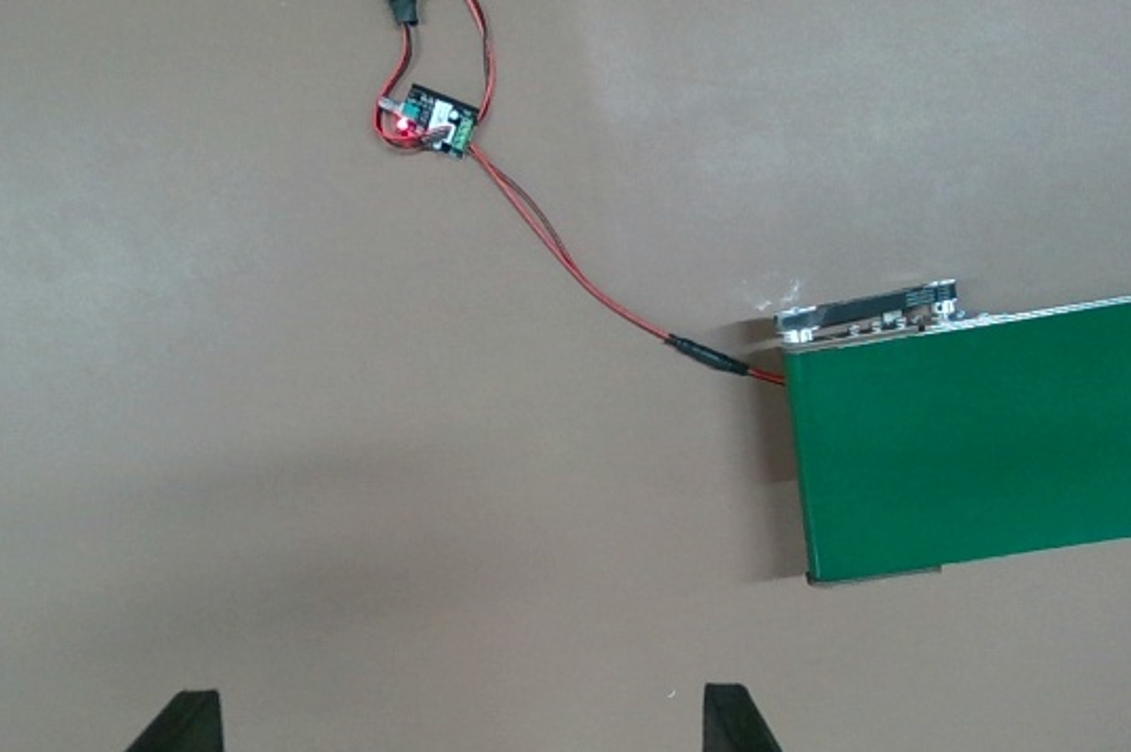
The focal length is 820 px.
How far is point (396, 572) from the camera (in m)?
0.61
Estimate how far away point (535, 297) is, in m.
0.57
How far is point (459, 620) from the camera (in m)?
0.61
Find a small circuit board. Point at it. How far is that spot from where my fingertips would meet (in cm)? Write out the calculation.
Where the fingertips would meet: pixel (468, 705), depth: about 16.4 cm
Small circuit board: pixel (436, 114), depth: about 54.3 cm
Forward = object depth - fingertip depth = 54.3 - 16.4 = 37.9 cm
Right of the fingertips: about -4.5 cm
Down from the fingertips: about -25.2 cm
Total distance = sqrt(forward^2 + right^2 + down^2) = sqrt(37.9^2 + (-4.5)^2 + (-25.2)^2) = 45.7 cm
